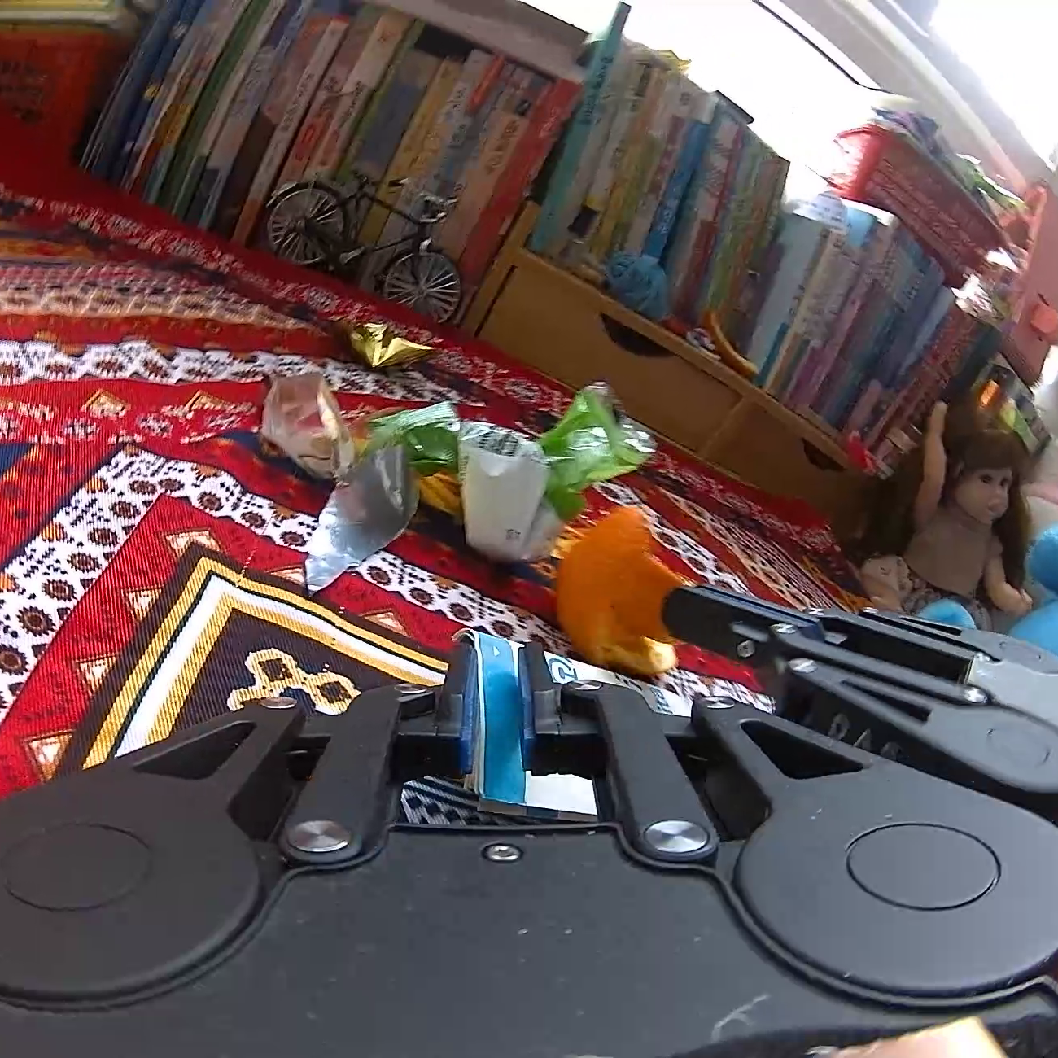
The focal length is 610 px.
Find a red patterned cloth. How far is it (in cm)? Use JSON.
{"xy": [59, 456], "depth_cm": 16.5}
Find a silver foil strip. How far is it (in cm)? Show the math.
Position in the image: (364, 518)
Edges: (332, 491), (381, 550)
Span in the image = √((381 - 332)² + (550 - 491)²) = 77 px
Real span ≈ 2.9 cm
Depth = focal length · real span / span in the image = 610 · 2.9 / 77 = 23.0 cm
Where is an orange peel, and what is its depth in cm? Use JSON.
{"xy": [616, 599], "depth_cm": 20.9}
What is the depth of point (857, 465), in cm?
54.7
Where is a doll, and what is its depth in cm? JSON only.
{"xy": [974, 522], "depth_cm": 46.2}
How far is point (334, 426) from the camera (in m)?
0.220
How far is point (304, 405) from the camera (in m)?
0.224
